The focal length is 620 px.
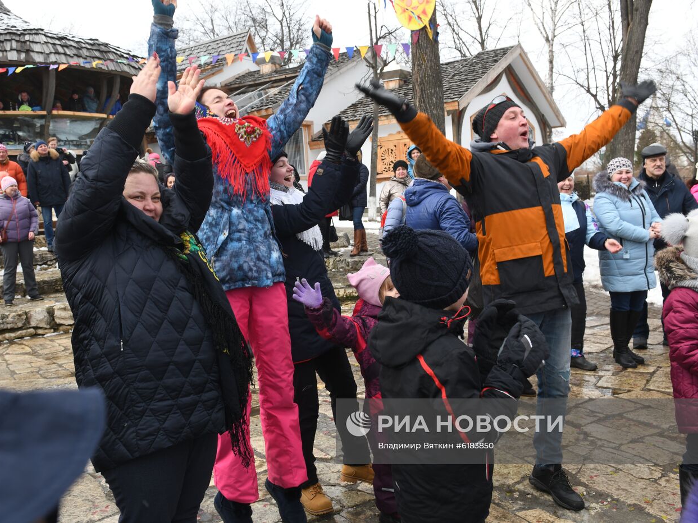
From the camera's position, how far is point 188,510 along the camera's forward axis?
228 cm

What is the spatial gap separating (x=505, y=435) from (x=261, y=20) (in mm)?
41655

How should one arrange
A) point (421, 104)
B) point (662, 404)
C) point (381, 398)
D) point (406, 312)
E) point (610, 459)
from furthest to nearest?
point (421, 104) > point (662, 404) > point (610, 459) > point (381, 398) > point (406, 312)

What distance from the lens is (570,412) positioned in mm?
4795

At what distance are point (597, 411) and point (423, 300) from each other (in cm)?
303

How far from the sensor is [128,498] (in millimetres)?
2061

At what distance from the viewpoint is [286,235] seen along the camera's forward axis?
328 centimetres

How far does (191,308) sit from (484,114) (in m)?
2.09

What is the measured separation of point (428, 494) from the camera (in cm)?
231

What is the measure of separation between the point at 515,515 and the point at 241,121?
95.6 inches

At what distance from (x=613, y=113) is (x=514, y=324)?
1.72m

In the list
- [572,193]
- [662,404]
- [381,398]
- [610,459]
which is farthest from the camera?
[572,193]

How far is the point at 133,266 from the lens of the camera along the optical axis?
210cm

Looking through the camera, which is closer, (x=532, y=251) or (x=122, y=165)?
(x=122, y=165)

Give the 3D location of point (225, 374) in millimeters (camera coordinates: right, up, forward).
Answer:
(-446, -408, 2237)

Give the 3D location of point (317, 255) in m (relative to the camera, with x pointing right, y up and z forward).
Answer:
(-0.17, 0.03, 3.42)

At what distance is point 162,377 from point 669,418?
3.99 m

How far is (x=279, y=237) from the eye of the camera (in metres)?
3.28

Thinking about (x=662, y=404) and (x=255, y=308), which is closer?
(x=255, y=308)

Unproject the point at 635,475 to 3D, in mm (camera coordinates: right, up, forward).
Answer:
(1686, -1256, 3699)

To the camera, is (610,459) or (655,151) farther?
(655,151)

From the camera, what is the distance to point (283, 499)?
301cm

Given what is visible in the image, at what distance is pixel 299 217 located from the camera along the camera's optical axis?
10.5 feet
